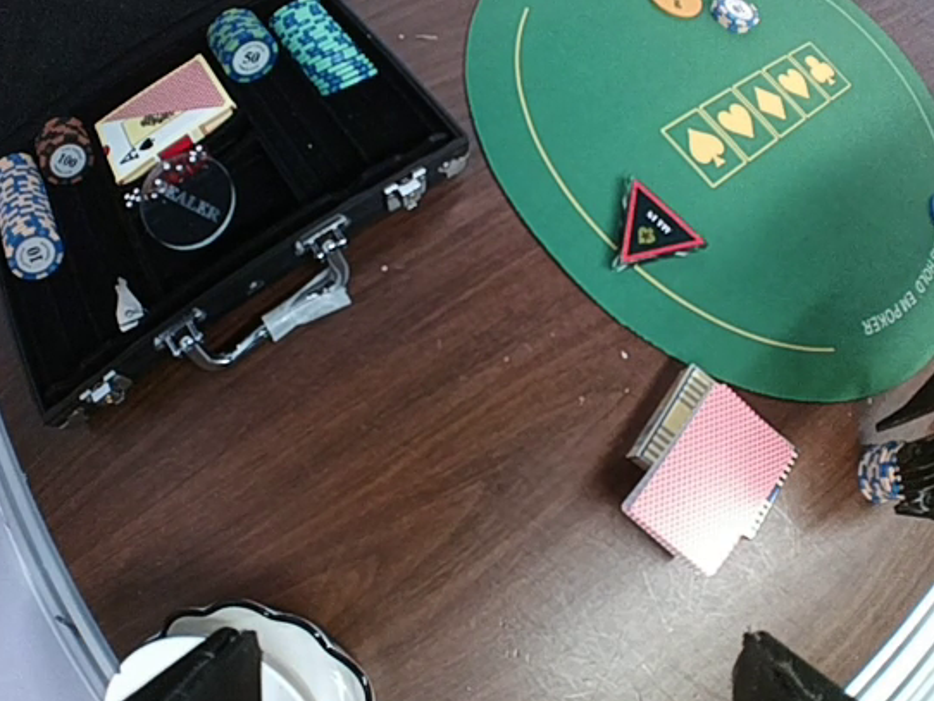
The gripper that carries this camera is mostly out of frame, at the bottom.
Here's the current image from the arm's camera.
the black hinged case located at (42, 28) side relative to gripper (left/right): Left.
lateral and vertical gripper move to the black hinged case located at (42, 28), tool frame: 11.8 inches to the left; 7.4 inches up.
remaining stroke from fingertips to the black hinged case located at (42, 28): 10.4 inches.
